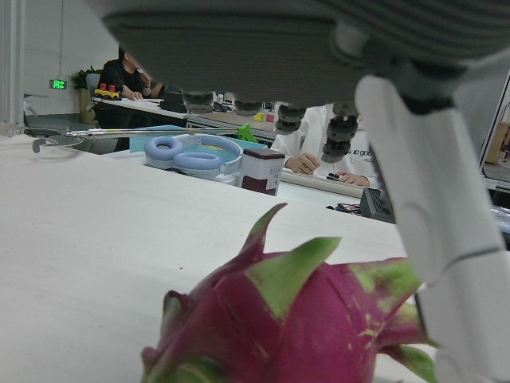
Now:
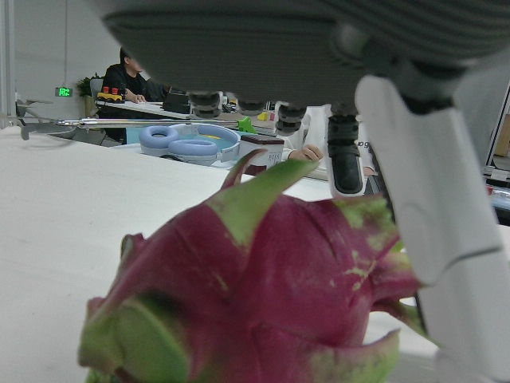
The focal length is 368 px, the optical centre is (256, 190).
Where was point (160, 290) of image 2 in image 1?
[212, 356]
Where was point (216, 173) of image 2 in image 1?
[221, 189]
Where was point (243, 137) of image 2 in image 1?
[246, 151]
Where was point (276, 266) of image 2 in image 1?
[305, 334]
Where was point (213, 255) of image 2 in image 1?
[255, 326]
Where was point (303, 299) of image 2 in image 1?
[327, 362]
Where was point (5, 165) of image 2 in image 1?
[20, 181]
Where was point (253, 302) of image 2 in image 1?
[288, 367]
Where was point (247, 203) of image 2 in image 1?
[282, 280]
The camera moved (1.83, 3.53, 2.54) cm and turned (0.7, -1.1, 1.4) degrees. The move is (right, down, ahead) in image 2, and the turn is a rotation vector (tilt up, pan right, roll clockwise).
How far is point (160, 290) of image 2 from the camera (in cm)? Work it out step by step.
Same point in image 1: (212, 356)
Lens distortion: small
Without the rotation = (212, 356) rotated by (-0.7, 1.1, -1.4) degrees = (223, 362)
Parallax in y = 362 - 290 = 72 px
Pixels from centre = 362 - 190 = 172 px
Depth = (focal length · move down - pixels from centre · move ahead) / parallax = (368 · 3.53 - 172 · 2.54) / 72 = (1299.04 - 436.88) / 72 = 862.16 / 72 = 12.0 cm
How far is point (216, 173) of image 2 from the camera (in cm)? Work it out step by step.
Same point in image 1: (221, 189)
Lens distortion: small
Without the rotation = (221, 189) rotated by (-0.7, 1.1, -1.4) degrees = (228, 194)
Parallax in y = 194 - 173 = 21 px
Pixels from centre = 194 - 190 = 4 px
Depth = (focal length · move down - pixels from centre · move ahead) / parallax = (368 · 3.53 - 4 · 2.54) / 21 = (1299.04 - 10.16) / 21 = 1288.88 / 21 = 61.4 cm
